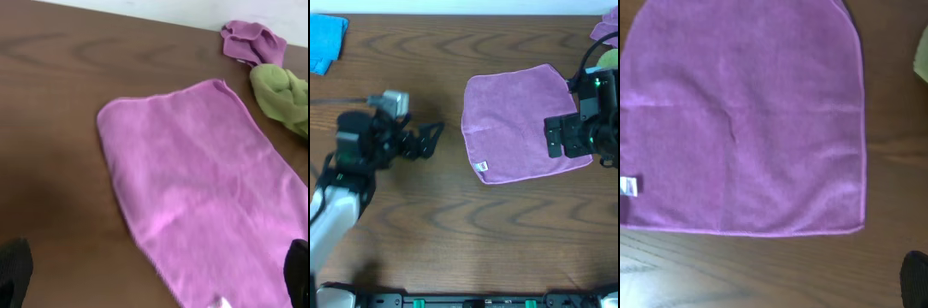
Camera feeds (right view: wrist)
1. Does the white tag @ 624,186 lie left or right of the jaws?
Left.
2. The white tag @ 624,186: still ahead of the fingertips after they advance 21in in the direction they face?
Nope.
